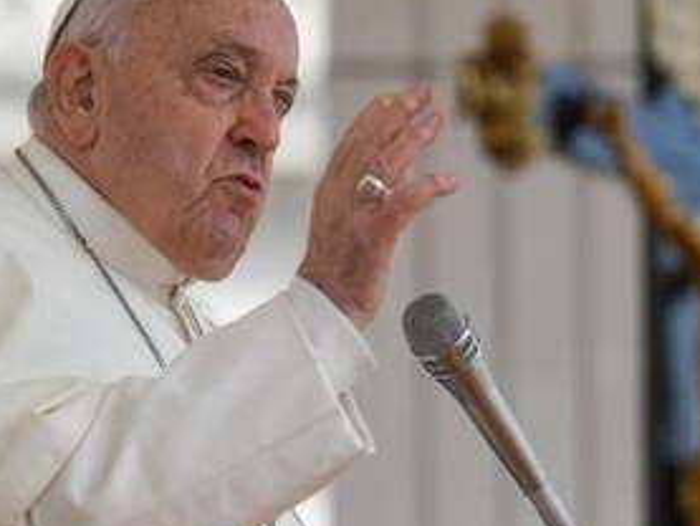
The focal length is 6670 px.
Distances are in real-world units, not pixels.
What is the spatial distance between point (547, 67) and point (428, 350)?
6.20 m

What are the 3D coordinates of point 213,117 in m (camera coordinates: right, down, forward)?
(-0.10, -0.10, 4.81)

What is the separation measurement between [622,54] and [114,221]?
551 cm

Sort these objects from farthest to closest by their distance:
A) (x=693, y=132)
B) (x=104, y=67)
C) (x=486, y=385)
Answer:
(x=693, y=132) > (x=104, y=67) > (x=486, y=385)

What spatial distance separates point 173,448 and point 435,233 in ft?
20.6

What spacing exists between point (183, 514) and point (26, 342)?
0.42 meters

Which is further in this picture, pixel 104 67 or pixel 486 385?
pixel 104 67

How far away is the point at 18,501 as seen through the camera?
14.0 ft

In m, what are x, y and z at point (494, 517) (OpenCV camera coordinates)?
(0.23, 0.40, 10.48)

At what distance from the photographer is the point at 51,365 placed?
4650mm

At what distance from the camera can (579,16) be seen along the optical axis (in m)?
10.6

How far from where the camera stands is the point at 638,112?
10022mm

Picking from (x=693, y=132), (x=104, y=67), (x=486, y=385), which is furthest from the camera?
(x=693, y=132)

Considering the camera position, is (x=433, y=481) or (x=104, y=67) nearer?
(x=104, y=67)

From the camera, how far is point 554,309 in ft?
34.7

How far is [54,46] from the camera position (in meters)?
5.06

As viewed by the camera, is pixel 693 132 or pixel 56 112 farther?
pixel 693 132

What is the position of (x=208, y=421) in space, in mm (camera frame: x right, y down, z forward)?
(-91, 102, 4301)

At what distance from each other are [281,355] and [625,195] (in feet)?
20.3

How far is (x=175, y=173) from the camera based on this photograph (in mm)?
4872

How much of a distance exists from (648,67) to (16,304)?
18.1 feet

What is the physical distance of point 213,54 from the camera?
484 centimetres

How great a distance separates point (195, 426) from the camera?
169 inches
